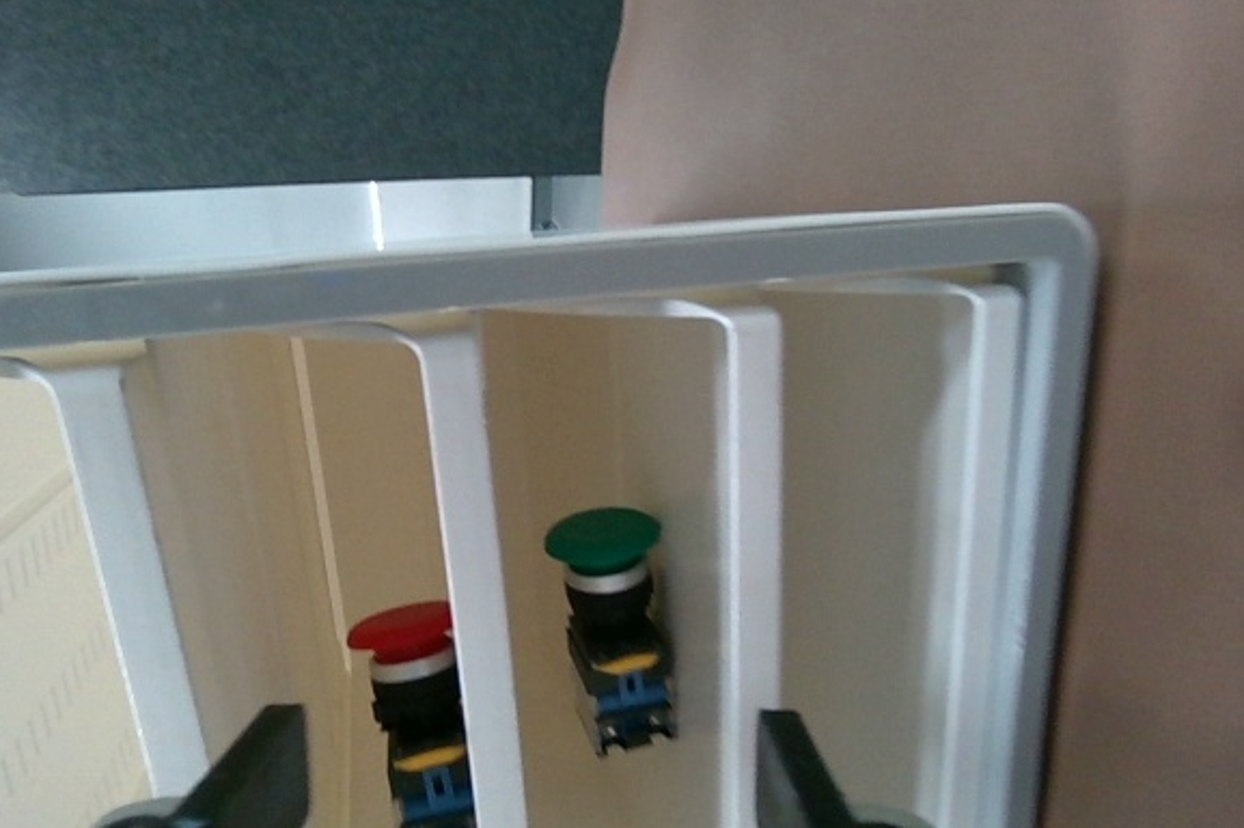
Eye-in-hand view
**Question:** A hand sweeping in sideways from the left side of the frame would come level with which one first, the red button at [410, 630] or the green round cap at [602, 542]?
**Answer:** The red button.

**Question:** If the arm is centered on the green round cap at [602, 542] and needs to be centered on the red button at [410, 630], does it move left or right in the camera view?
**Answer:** Left.

